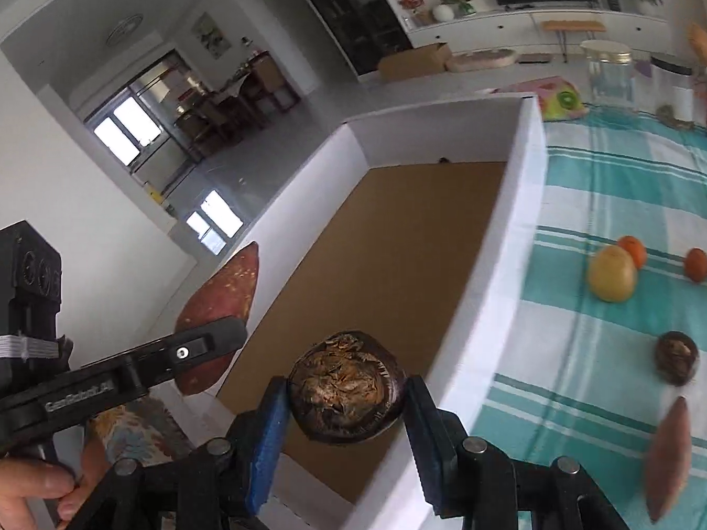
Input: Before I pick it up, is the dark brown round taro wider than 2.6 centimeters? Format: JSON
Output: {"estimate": true}
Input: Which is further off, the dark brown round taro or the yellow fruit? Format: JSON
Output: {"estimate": "yellow fruit"}
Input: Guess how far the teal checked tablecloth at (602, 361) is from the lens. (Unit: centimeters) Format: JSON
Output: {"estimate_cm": 19.3}
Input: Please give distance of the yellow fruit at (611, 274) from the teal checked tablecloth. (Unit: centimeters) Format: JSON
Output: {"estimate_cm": 7.0}
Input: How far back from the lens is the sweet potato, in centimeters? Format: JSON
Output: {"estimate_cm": 16.9}
